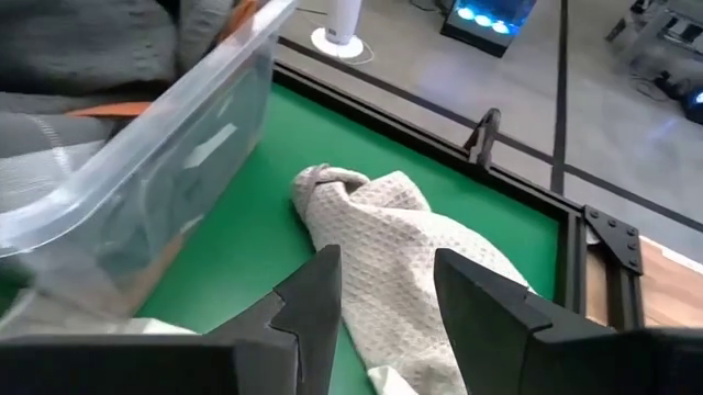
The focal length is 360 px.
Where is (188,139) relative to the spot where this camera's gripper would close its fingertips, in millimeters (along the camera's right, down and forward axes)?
(-107, -52, 95)

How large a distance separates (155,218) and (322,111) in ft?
0.789

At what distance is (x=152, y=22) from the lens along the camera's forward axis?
180 mm

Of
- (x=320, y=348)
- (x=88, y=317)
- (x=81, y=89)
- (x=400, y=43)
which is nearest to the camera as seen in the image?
(x=320, y=348)

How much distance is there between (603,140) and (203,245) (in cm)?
236.8

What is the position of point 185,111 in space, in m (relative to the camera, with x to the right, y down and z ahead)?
(-0.079, -0.040, 0.164)

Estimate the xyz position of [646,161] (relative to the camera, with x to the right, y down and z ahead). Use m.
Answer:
(1.657, -0.210, 2.007)

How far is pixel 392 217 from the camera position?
251mm

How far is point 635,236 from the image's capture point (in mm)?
360

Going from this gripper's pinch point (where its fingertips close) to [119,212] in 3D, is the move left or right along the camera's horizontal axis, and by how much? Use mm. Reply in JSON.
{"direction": "left", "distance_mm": 123}

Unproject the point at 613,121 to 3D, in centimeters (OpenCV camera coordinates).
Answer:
(160.4, -48.1, 219.3)

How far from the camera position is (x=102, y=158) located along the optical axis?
134 millimetres

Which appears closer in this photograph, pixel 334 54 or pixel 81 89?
pixel 81 89

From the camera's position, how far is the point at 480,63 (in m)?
2.268

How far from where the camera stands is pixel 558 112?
211.2cm

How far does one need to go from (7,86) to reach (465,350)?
0.213 m

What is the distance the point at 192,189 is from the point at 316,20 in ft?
7.207

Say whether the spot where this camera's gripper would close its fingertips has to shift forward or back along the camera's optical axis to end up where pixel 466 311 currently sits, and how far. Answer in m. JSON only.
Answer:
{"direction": "back", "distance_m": 0.028}

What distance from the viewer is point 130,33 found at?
174mm

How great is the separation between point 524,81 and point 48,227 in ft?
8.334

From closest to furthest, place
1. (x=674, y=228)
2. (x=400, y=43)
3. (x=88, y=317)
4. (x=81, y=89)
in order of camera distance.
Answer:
1. (x=81, y=89)
2. (x=88, y=317)
3. (x=674, y=228)
4. (x=400, y=43)

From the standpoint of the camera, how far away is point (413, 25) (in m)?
2.380

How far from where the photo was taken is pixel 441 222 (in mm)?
267

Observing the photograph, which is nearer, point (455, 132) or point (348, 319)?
point (348, 319)

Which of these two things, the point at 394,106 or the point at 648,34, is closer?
the point at 394,106

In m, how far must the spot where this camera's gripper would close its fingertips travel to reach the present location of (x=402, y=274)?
0.143

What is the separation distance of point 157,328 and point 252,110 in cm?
17.3
